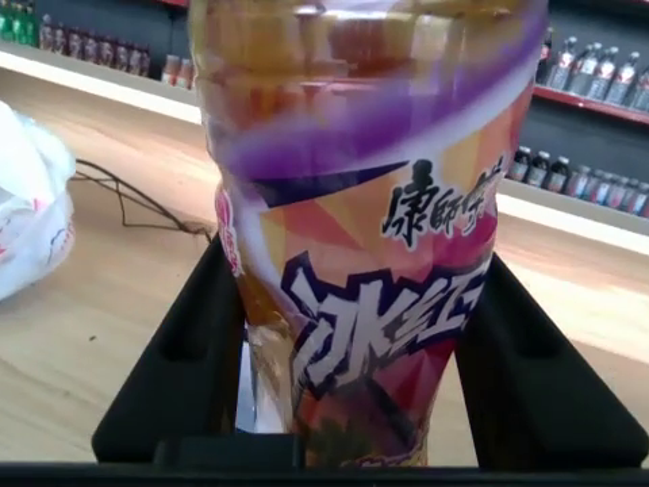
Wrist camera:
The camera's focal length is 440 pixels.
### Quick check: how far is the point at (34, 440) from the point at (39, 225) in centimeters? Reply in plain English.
A string stretched from the point at (34, 440) to the point at (39, 225) would measure 18.6 cm.

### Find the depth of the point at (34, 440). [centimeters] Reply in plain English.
The depth of the point at (34, 440) is 26.7 cm.

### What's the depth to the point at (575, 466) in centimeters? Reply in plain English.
The camera sees the point at (575, 466) at a depth of 6.6 cm.

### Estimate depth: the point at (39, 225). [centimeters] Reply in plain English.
Relative to the camera, the point at (39, 225) sits at a depth of 37.3 cm.

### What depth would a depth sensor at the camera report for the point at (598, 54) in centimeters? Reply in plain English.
From the viewpoint of this photo, the point at (598, 54) is 161.1 cm away.

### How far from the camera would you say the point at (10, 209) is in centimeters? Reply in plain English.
The distance from the camera to the point at (10, 209) is 45.3 cm.

